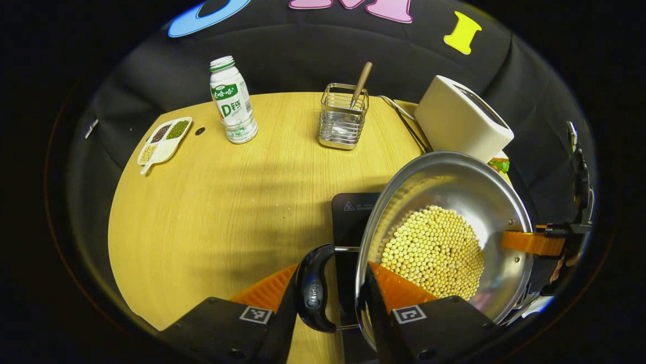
Along the camera's viewing axis, the pot at <452, 190> is 8 inches out.
When the spot at pixel <425, 203> and the spot at pixel <203, 127> are compared by camera distance, the farther is the spot at pixel <203, 127>.
The segment joining the spot at pixel <303, 266> and the pot at <452, 190> has a length of 8 inches.
